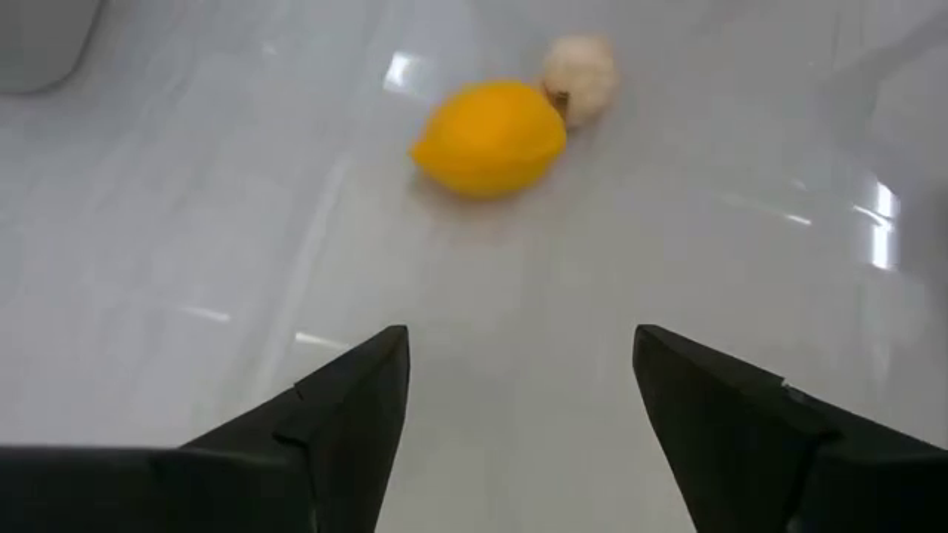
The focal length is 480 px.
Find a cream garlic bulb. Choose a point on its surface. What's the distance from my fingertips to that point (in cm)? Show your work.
Where the fingertips would meet: at (522, 355), depth ≈ 11.0 cm
Cream garlic bulb: at (578, 74), depth ≈ 22.5 cm
Ahead = object depth - fingertip depth = 22.5 - 11.0 = 11.5 cm
Right of the fingertips ≈ 3.7 cm
Down from the fingertips ≈ -11.2 cm
Distance = sqrt(ahead^2 + right^2 + down^2) = sqrt(11.5^2 + 3.7^2 + (-11.2)^2) = 16.5 cm
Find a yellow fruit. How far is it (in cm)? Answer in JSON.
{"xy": [489, 136], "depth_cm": 20.5}
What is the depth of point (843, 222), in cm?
28.7
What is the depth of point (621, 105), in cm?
27.2
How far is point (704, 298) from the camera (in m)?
0.260
